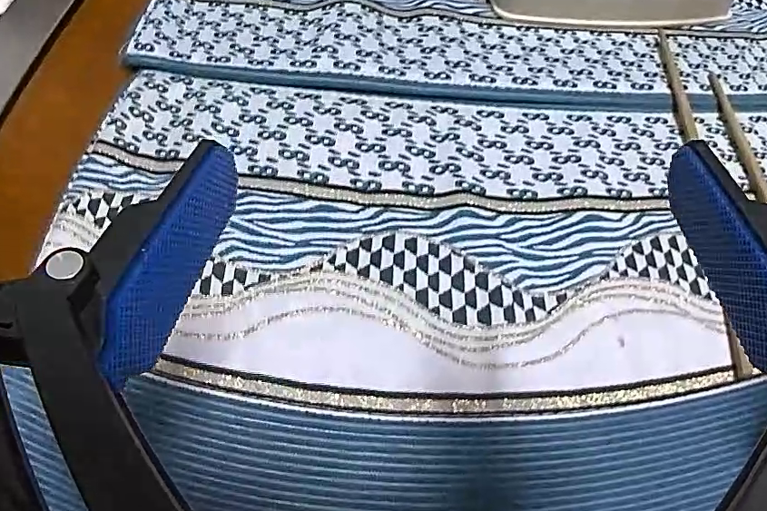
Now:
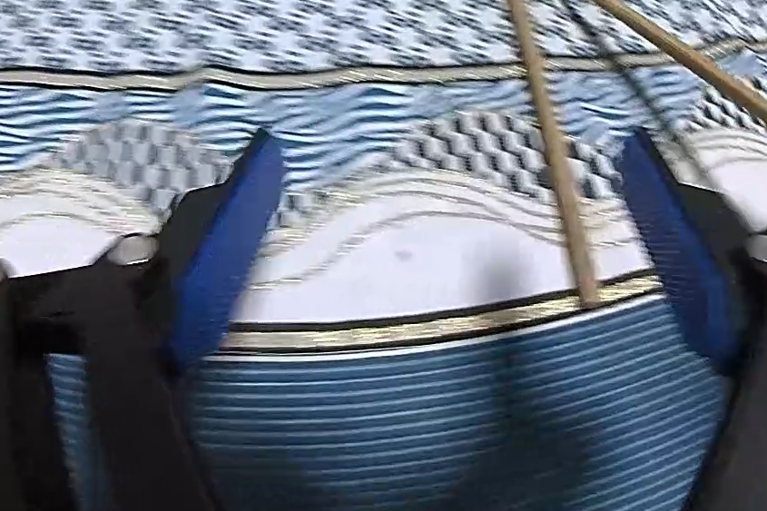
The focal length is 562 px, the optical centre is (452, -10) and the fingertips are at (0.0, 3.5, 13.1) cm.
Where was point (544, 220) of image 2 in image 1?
[715, 315]
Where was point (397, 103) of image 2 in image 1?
[611, 227]
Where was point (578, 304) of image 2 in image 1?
[735, 375]
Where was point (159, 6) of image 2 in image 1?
[407, 135]
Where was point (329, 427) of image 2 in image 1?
[568, 464]
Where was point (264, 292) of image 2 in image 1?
[521, 370]
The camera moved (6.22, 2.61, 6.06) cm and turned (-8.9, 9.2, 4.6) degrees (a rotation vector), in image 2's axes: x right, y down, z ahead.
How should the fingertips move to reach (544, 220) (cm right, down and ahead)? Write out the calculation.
In image 1: (715, 315)
Lens distortion: too large to triangulate
Depth by eye ≈ 17.7 cm
Right of the camera ≈ 3.1 cm
Down from the camera ≈ 7.8 cm
Offset = (right, down, depth) − fingertips = (3.1, 7.8, 17.7) − (0.0, 3.5, 13.1) = (3.1, 4.3, 4.6) cm
If I closed now, would that point be between the fingertips? no
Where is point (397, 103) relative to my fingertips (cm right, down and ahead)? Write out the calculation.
In image 1: (611, 227)
Lens distortion: too large to triangulate
Depth by eye ≈ 20.4 cm
Right of the camera = (x − centre x) × depth / focal length = (397 − 452) × 20.4 / 562 = -2.0 cm
Down from the camera = (y − centre y) × depth / focal length = (103 − (-10)) × 20.4 / 562 = 4.1 cm
Offset = (right, down, depth) − fingertips = (-2.0, 4.1, 20.4) − (0.0, 3.5, 13.1) = (-2.0, 0.6, 7.3) cm
If I closed now, would that point be between the fingertips? no
